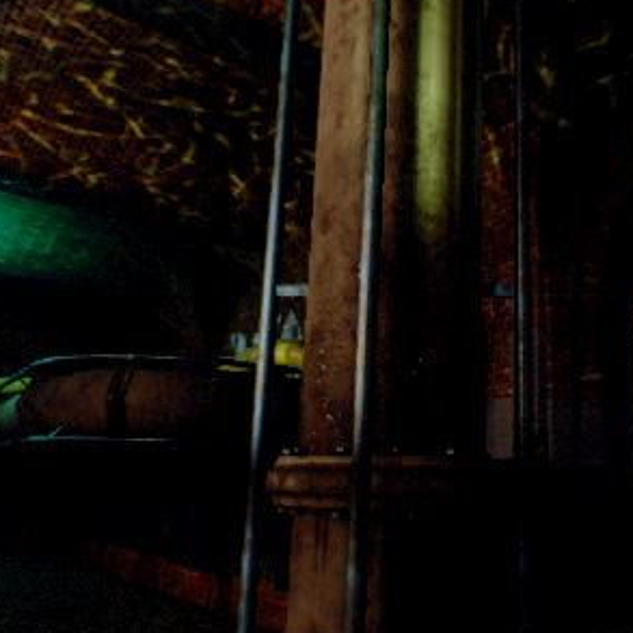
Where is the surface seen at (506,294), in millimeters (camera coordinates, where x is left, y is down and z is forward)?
(-1128, -123, 3916)

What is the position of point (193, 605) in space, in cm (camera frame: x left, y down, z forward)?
(154, 386, 953)

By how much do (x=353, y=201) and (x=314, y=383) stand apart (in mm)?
1006

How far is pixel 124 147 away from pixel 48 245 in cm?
504

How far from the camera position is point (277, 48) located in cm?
655

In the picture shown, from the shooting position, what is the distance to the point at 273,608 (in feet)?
26.8

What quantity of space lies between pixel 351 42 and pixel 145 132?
5.87m

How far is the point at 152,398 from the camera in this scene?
9462 mm

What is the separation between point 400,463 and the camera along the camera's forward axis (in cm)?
328

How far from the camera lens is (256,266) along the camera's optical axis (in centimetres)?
1296

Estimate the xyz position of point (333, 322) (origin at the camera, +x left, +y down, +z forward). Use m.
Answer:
(-0.12, 0.04, 3.71)

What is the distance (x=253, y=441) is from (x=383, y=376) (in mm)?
995

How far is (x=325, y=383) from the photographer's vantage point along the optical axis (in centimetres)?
366

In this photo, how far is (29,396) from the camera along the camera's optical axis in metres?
10.8

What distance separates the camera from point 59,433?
32.6 feet

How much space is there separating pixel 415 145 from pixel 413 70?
0.47 meters

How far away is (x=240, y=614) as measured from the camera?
12.7ft

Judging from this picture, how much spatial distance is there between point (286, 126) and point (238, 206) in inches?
261
